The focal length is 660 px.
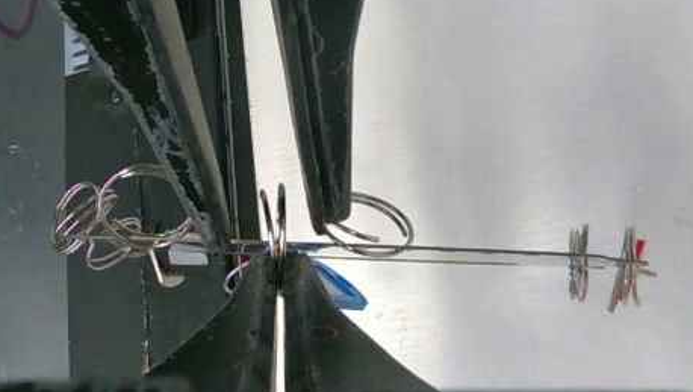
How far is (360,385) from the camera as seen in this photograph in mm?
78

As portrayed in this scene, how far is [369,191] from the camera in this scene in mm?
389

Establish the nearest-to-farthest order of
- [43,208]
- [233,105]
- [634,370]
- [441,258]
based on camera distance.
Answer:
[634,370] → [441,258] → [233,105] → [43,208]

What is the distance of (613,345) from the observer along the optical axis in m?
0.339

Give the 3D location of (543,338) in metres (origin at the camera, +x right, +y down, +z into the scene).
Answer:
(0.101, 0.074, 0.350)

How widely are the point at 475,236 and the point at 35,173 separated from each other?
32.5cm

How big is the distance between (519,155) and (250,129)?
16.7cm

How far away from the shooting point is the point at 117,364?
428mm

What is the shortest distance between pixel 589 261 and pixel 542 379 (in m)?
0.066

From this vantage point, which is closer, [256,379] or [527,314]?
[256,379]

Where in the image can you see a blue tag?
(336, 285)

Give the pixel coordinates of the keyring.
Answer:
(578, 264)

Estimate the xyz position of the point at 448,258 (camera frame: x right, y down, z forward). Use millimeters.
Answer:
(56, 34, 370)

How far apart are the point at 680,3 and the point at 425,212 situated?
0.553 ft

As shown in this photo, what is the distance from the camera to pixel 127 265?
43.5 centimetres

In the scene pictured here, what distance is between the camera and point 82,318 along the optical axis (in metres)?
0.441

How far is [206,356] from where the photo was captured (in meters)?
0.086

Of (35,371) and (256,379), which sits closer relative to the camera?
(256,379)

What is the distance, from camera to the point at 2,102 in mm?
493
